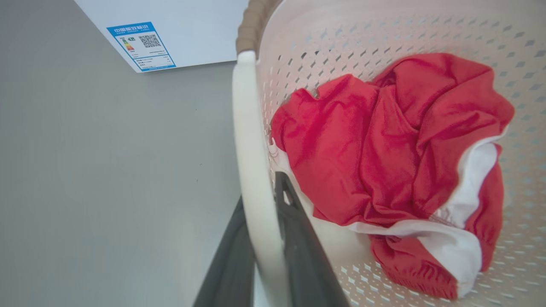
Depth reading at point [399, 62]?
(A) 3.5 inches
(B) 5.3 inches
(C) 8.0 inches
(C)
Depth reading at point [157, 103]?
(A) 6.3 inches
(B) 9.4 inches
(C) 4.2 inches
(B)
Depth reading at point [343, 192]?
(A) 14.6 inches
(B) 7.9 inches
(B)
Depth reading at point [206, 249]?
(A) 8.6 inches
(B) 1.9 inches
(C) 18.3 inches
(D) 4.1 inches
(A)
